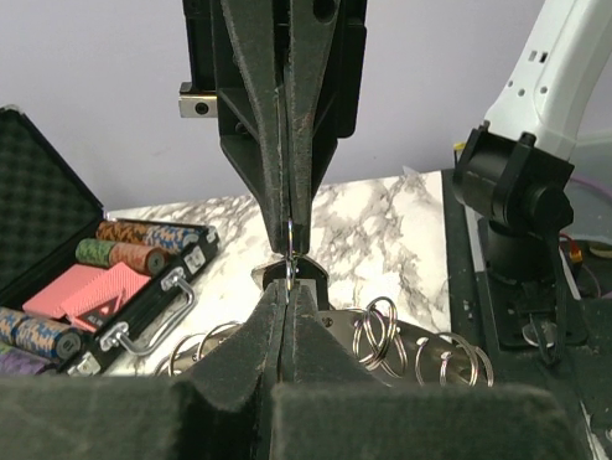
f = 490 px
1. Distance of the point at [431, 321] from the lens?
Approx. 45.8cm.
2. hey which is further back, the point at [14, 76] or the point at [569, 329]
The point at [14, 76].
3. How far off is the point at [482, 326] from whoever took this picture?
Approx. 44.1cm.
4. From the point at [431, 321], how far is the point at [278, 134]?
Approx. 34.7cm.
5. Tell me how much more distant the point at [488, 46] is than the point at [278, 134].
Approx. 48.7cm.
